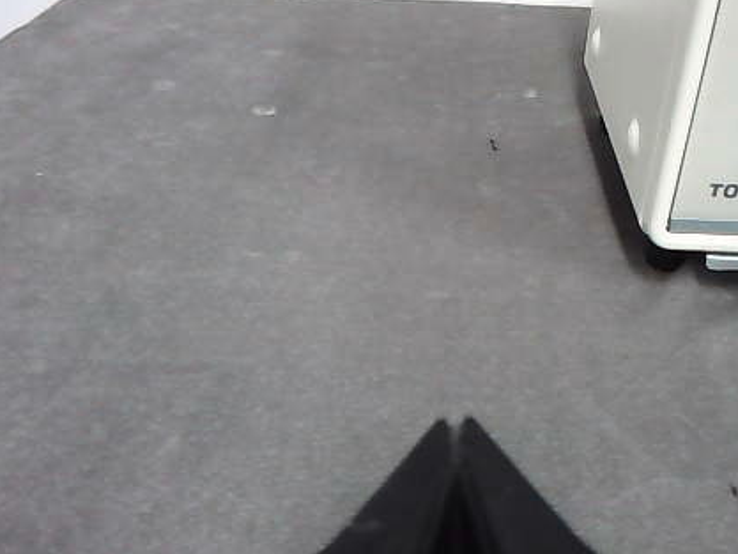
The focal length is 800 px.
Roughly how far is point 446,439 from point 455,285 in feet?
0.80

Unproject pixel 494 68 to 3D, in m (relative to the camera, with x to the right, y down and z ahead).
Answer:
(0.090, -0.151, 0.568)

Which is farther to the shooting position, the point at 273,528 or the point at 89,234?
the point at 89,234

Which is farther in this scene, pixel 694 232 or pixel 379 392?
pixel 694 232

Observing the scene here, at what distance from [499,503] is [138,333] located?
263 millimetres

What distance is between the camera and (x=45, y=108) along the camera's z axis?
0.51m

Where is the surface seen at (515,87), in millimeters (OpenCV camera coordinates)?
(100, -130, 537)

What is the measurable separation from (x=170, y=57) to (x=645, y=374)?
16.25 inches

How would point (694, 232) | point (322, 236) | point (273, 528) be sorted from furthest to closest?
1. point (322, 236)
2. point (694, 232)
3. point (273, 528)

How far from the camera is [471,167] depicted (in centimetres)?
44.4

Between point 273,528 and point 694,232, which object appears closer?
point 273,528

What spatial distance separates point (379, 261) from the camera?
1.219ft

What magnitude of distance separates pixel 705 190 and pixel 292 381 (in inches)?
7.08

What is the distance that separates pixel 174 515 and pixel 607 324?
0.18 metres

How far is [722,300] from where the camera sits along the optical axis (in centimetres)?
34.1

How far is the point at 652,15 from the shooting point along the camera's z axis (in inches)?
12.75

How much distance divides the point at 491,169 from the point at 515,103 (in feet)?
0.30

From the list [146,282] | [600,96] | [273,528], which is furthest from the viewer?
[600,96]

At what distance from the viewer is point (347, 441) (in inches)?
11.12

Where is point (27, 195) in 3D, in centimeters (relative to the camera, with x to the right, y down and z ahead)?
(-16.8, -4.1, 42.1)

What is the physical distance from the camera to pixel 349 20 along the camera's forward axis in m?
0.65

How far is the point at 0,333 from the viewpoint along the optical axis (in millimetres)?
335

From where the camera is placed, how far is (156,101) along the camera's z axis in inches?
20.31
